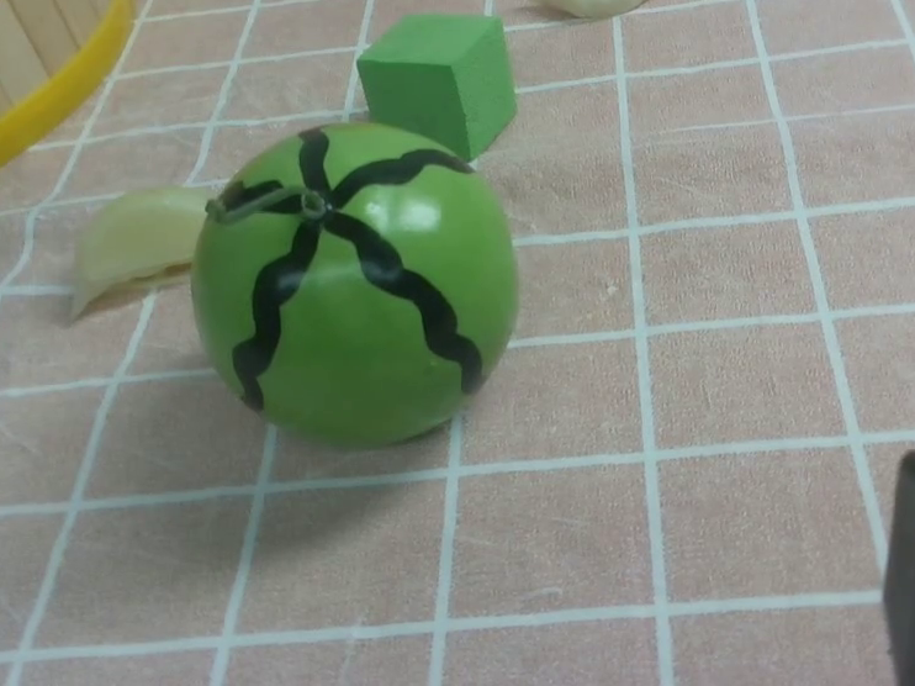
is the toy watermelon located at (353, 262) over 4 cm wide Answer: Yes.
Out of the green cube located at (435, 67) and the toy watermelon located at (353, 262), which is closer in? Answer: toy watermelon
